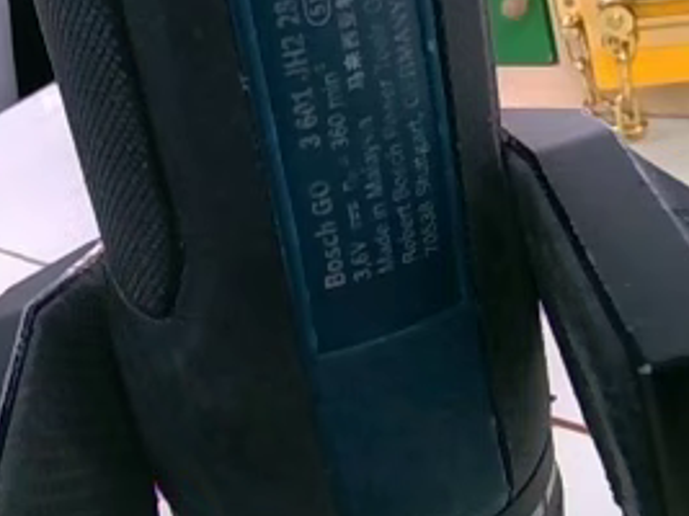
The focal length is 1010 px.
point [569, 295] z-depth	0.070 m
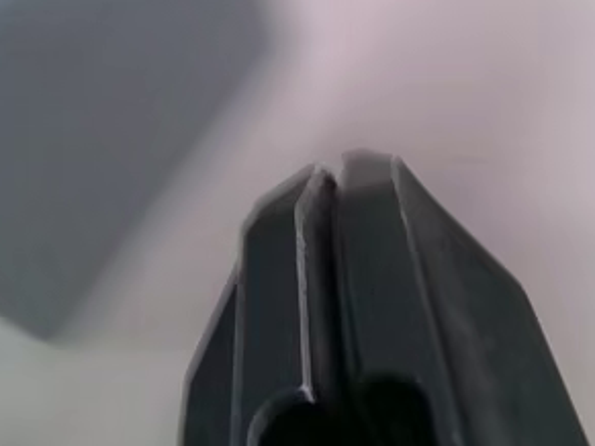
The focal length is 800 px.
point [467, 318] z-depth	0.066 m
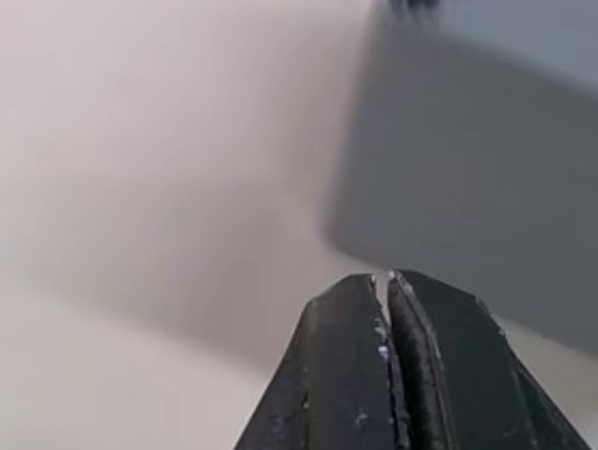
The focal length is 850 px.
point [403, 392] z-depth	0.071 m
